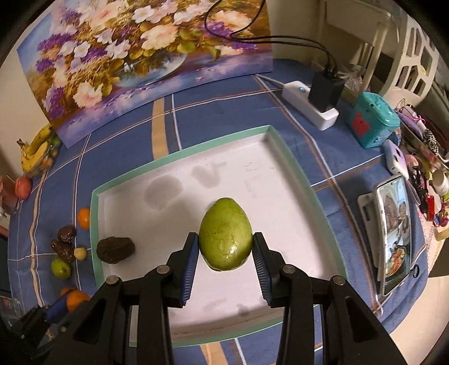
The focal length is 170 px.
**Report the longest visible dimension of the green fruit @ (x=225, y=237).**
~5.0 centimetres

**The power strip @ (x=295, y=91) from the green fruit @ (x=225, y=237), distance?**
~30.0 centimetres

**Planning a pinch grasp: is the green fruit @ (x=225, y=237) narrower than the 6.7 centimetres finger gap?**
yep

**Which is nearest the camera out of the power strip and the green fruit @ (x=225, y=237)?**
the green fruit

